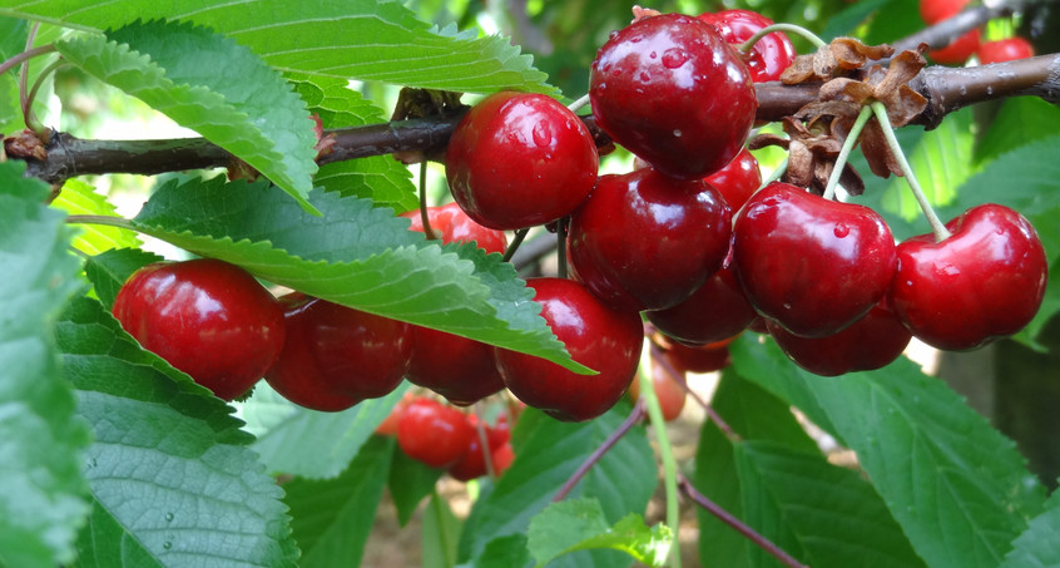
<question>What is the length of the cluster of cherries at (x=615, y=255) at its widest or tallest, whichever is longer?</question>
<answer>about 13.2 cm</answer>
<question>If I drew a straight line from the cluster of cherries at (x=615, y=255) to the cherry stem at (x=910, y=173), how long would it be?</question>
<answer>about 4.4 cm</answer>
<question>Work out how long the red cherry at (x=204, y=321) is.</question>
<answer>about 2.4 cm</answer>
